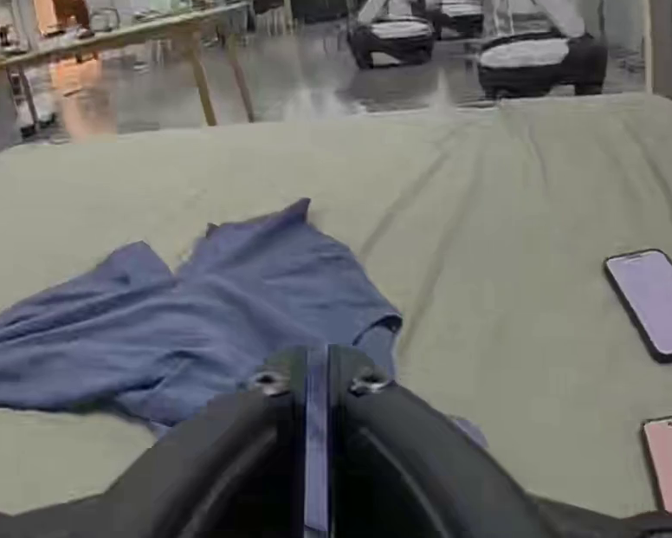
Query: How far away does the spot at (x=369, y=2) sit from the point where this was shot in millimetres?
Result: 3528 millimetres
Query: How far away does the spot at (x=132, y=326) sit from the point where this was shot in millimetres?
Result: 540 millimetres
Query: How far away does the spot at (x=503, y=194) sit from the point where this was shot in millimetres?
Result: 698 millimetres
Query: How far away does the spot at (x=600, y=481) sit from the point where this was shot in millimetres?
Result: 316 millimetres
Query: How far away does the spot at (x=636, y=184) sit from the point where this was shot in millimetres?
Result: 641 millimetres
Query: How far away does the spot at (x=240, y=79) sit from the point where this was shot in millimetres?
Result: 2580 millimetres
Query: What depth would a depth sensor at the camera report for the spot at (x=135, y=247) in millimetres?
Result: 687 millimetres
